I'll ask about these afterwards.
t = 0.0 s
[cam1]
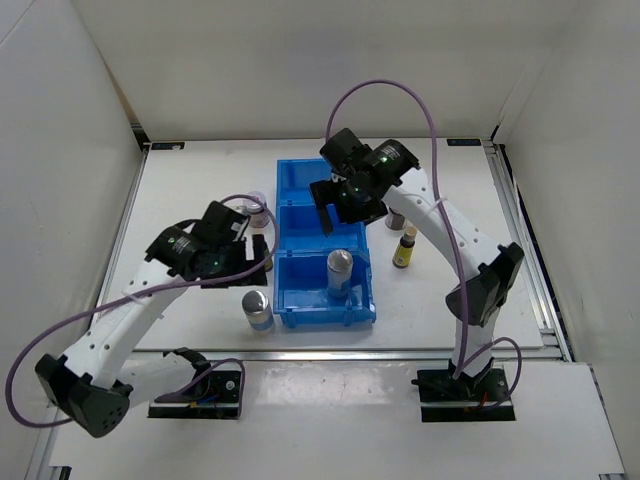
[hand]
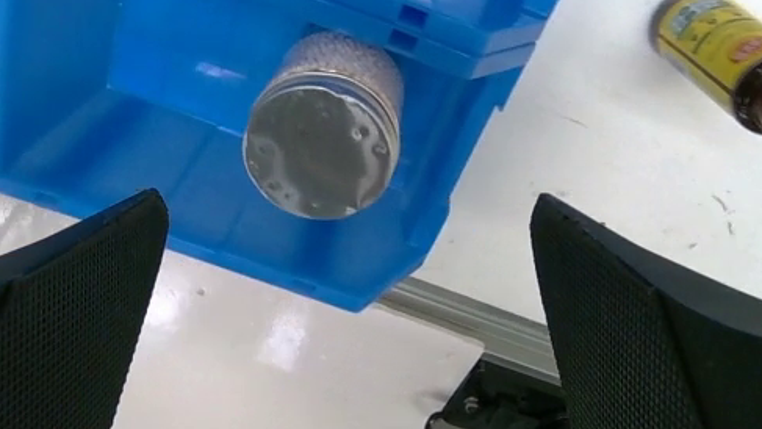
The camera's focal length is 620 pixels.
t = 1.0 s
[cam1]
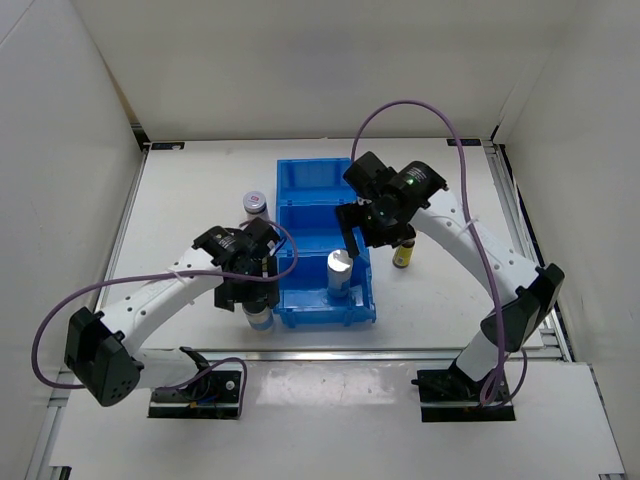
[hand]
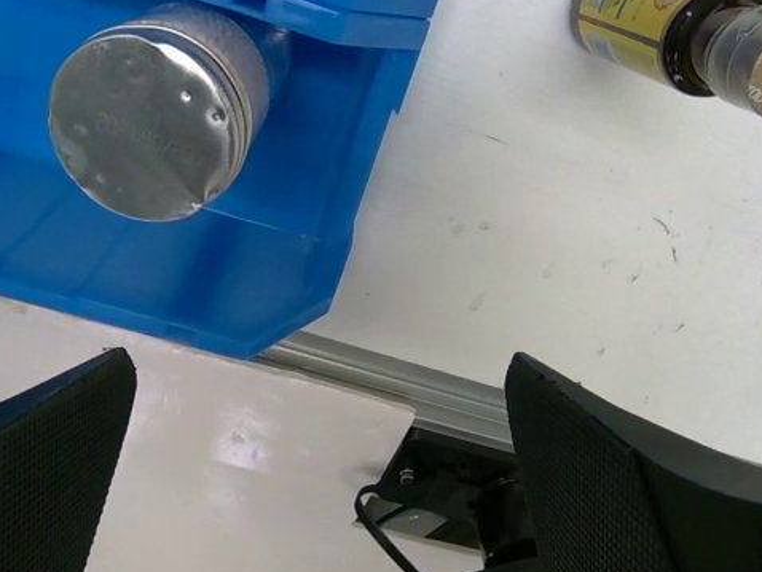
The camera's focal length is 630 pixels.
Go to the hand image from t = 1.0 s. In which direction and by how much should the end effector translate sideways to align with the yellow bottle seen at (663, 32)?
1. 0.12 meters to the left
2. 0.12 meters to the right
2. 0.12 meters to the right
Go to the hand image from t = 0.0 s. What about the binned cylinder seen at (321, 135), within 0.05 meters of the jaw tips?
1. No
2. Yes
1. No
